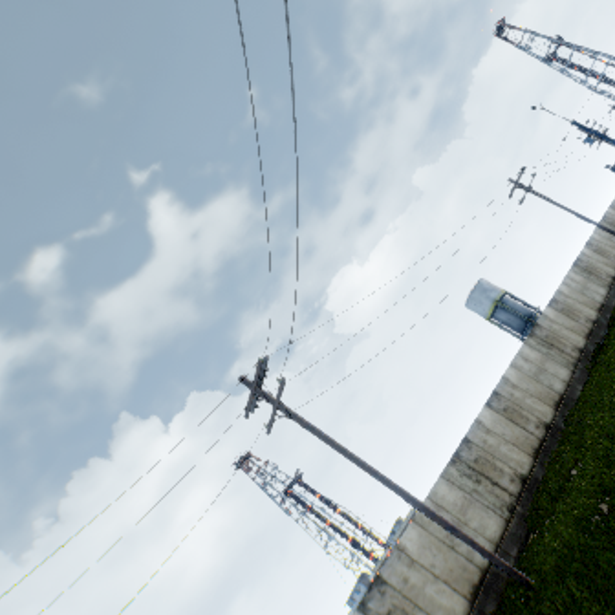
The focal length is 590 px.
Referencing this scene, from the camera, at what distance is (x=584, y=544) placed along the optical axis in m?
11.8

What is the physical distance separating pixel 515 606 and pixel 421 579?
4353mm

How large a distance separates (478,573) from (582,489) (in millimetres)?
6736

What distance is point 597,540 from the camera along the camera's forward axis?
439 inches

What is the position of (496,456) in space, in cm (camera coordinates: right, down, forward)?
(783, 600, 2348)

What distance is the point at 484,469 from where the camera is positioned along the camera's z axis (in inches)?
899

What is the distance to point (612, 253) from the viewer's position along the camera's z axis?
4142 cm

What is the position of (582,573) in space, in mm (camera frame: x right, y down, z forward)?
(5360, 5098, 11064)

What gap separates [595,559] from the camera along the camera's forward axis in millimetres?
10523

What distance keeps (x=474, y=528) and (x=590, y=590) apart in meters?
10.9

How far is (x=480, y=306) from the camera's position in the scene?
67.4 m

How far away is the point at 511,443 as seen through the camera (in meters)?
24.2

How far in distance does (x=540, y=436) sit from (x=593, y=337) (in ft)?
33.0

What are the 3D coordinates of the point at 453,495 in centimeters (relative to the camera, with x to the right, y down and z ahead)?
(550, 683, 2163)

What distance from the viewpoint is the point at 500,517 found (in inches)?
838

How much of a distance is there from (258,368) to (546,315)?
21681mm

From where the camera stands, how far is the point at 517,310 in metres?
66.0
